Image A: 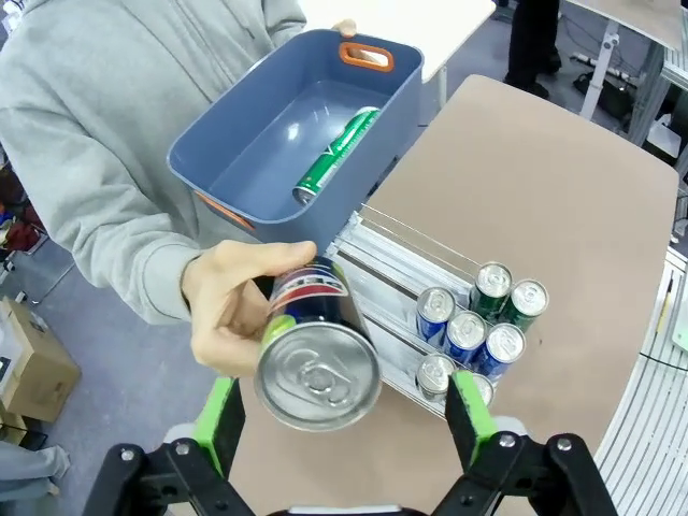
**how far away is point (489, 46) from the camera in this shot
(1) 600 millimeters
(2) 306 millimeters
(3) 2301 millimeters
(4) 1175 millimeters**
3

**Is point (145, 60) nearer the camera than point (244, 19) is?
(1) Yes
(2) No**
1

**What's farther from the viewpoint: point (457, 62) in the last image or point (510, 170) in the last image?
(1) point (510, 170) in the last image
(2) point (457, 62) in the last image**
2

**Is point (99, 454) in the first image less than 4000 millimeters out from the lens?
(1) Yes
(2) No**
1

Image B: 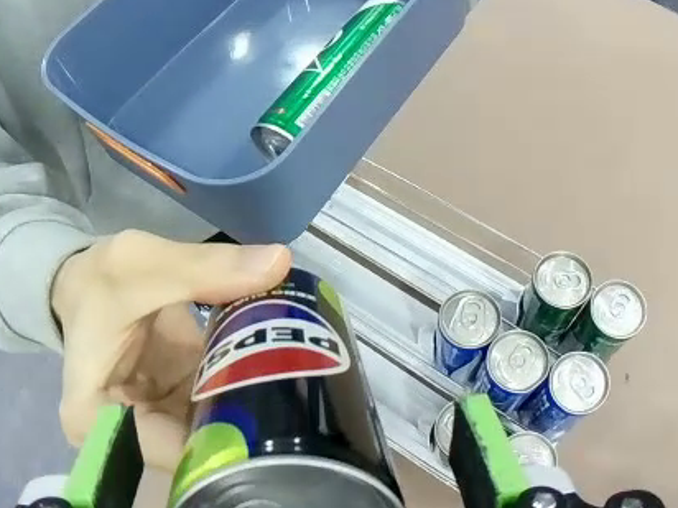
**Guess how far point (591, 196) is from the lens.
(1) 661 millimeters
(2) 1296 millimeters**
1

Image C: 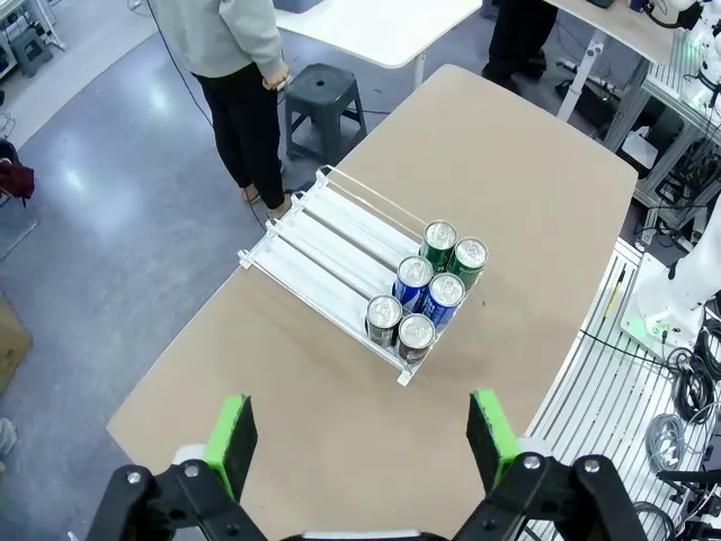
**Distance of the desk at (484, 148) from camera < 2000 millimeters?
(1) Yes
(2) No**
1

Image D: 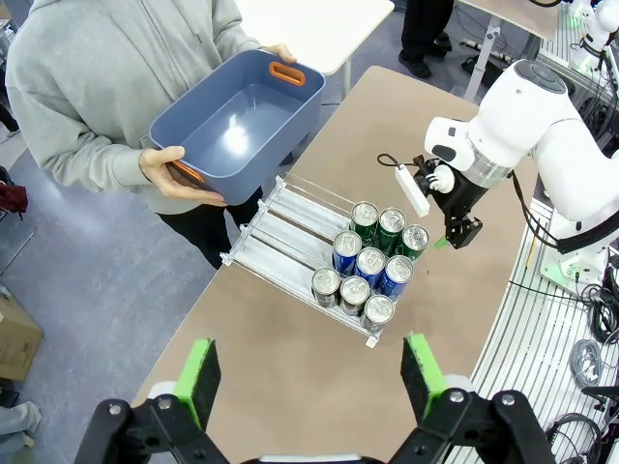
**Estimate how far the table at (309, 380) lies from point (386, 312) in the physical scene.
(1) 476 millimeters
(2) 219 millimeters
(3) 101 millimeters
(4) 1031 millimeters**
2

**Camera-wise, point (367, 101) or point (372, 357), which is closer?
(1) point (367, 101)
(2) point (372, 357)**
2

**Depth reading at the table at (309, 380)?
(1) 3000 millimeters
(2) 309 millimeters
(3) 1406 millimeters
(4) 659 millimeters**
4

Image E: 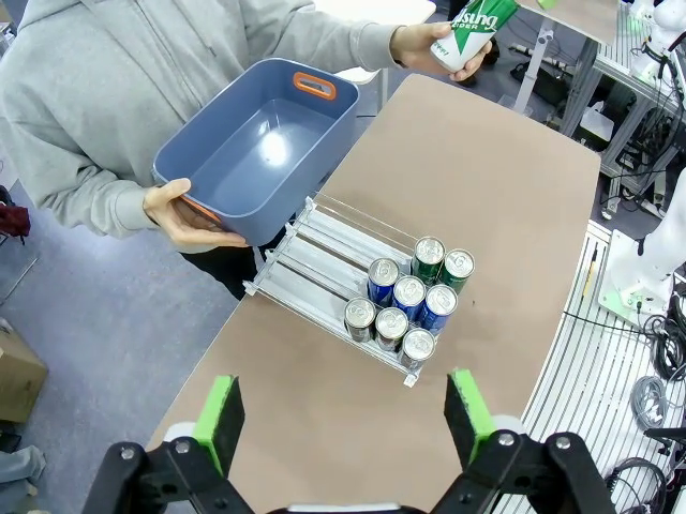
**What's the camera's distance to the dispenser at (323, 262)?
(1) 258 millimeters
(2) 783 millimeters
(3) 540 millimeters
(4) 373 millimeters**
2

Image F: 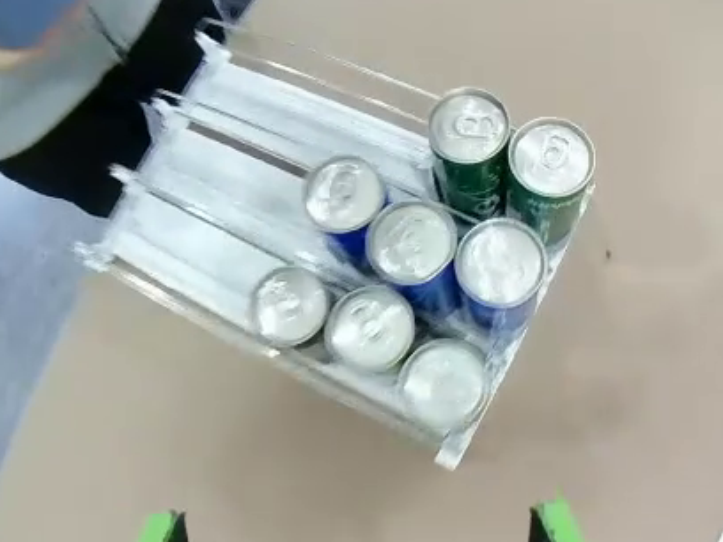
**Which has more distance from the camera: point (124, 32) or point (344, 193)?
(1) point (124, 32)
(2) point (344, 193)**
1

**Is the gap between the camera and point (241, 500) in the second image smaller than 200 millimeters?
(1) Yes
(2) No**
1

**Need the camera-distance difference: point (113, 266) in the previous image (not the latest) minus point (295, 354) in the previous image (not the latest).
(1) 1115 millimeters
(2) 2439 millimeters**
1

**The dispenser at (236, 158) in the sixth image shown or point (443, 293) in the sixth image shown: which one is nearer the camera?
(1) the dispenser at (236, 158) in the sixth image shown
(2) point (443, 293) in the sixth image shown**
2

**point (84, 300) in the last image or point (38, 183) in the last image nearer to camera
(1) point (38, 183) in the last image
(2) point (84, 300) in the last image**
2

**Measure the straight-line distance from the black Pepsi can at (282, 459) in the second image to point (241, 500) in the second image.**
12 millimeters

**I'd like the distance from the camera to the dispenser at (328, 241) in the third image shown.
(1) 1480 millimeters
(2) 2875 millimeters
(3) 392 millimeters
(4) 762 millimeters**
4

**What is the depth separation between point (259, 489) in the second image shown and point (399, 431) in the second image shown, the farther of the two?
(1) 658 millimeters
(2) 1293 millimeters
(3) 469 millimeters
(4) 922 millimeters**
3

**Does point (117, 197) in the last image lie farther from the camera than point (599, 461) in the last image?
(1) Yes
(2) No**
1

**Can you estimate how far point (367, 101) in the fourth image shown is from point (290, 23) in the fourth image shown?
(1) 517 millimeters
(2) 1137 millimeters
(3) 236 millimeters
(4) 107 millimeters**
1

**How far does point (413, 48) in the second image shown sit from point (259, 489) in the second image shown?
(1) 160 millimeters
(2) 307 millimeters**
2

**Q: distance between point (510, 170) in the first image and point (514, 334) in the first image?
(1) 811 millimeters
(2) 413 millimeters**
2

